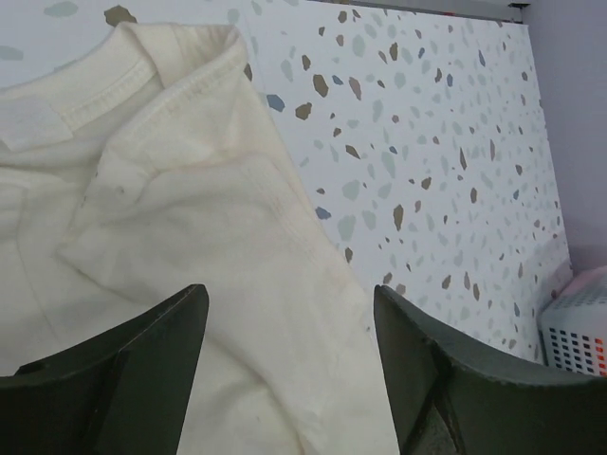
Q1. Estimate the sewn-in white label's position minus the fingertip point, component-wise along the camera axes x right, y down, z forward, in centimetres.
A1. (-13.2, -7.8, 3.6)

